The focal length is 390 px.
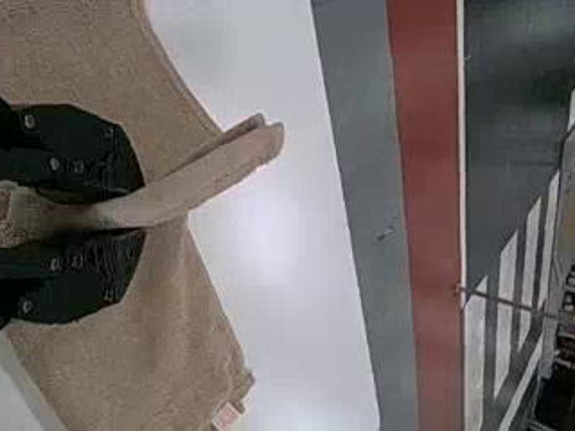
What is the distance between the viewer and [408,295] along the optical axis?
288.1 centimetres

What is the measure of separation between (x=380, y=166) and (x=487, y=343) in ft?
9.437

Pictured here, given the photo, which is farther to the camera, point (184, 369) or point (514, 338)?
point (514, 338)

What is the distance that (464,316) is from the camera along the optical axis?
365.4cm

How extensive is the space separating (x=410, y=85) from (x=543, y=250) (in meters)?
4.381

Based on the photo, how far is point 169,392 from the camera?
0.367 meters

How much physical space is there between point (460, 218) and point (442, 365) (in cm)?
138.3

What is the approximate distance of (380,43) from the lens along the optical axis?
2103mm

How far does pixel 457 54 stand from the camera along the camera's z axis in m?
2.673

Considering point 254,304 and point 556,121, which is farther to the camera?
point 556,121

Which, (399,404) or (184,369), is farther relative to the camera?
(399,404)

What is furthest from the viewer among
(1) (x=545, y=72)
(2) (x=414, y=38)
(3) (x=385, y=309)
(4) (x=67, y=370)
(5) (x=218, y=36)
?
(1) (x=545, y=72)

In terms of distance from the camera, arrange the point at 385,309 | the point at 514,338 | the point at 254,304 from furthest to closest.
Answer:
the point at 514,338 > the point at 385,309 > the point at 254,304

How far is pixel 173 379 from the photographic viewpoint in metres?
0.368

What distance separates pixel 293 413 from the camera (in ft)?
1.782

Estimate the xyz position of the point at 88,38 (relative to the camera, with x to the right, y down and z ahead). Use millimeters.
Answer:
(-145, -129, 277)

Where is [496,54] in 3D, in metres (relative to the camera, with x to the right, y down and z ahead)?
(1.687, -1.299, 3.160)

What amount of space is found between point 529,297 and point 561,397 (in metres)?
1.971

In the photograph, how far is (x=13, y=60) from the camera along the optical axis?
0.247 metres

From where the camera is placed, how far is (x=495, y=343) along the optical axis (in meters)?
4.255

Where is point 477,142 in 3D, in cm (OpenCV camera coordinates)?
(151.4, -58.2, 314.3)

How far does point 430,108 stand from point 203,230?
2540mm

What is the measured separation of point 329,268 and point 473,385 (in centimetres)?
442.2
